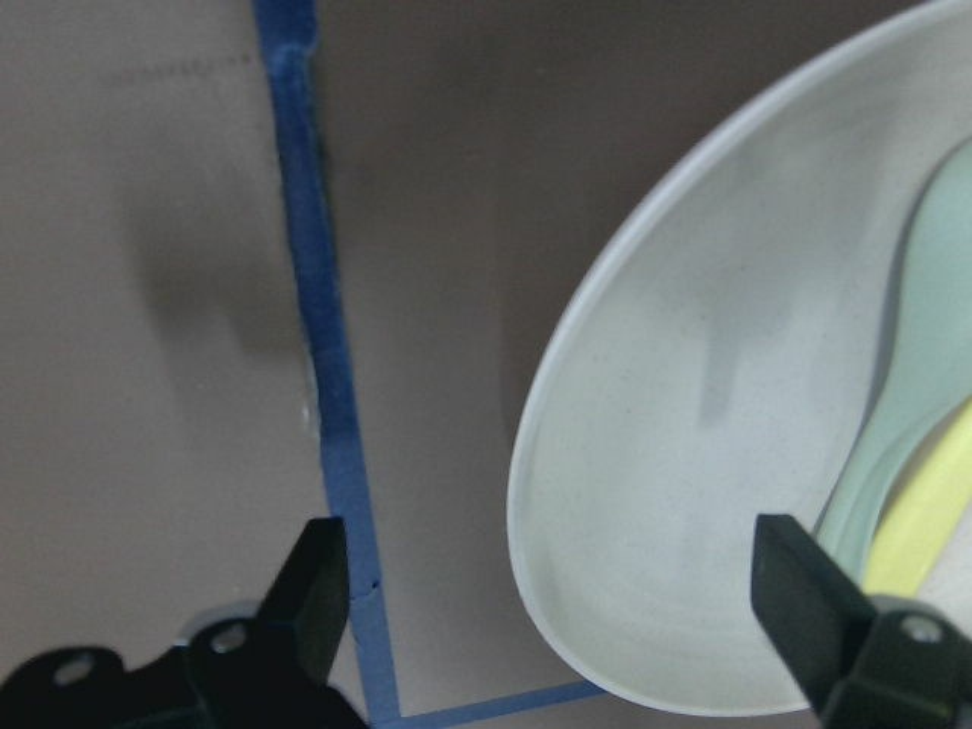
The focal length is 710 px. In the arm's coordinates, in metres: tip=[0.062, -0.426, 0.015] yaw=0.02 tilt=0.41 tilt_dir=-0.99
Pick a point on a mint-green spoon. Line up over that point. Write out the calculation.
Mint-green spoon: pixel (930, 375)
Where the gripper would land: (545, 523)
Error right in the picture ≈ 0.099 m
Error up in the picture ≈ 0.021 m
Picture right, in the arm's axes = (cos(yaw), sin(yaw)) = (cos(0.02), sin(0.02)) = (1.000, 0.020)
Picture up, in the arm's axes = (-sin(yaw), cos(yaw)) = (-0.020, 1.000)
Move = error right × picture right + error up × picture up = 0.099 × (1.000, 0.020) + 0.021 × (-0.020, 1.000) = (0.099, 0.023) m
Goal = tip + move = (0.062, -0.426) + (0.099, 0.023) = (0.161, -0.403) m
Distance to move = √(0.099² + 0.023²) = 0.102 m
Already lined up (within 0.02 m)? 0.102 ≥ 0.02, so no
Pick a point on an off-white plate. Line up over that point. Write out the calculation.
Off-white plate: pixel (700, 395)
Where the gripper would land: (545, 523)
Error right in the picture ≈ 0.044 m
Error up in the picture ≈ 0.017 m
Picture right, in the arm's axes = (cos(yaw), sin(yaw)) = (cos(0.02), sin(0.02)) = (1.000, 0.020)
Picture up, in the arm's axes = (-sin(yaw), cos(yaw)) = (-0.020, 1.000)
Move = error right × picture right + error up × picture up = 0.044 × (1.000, 0.020) + 0.017 × (-0.020, 1.000) = (0.044, 0.018) m
Goal = tip + move = (0.062, -0.426) + (0.044, 0.018) = (0.106, -0.408) m
Distance to move = √(0.044² + 0.018²) = 0.048 m
Already lined up (within 0.02 m)? 0.048 ≥ 0.02, so no
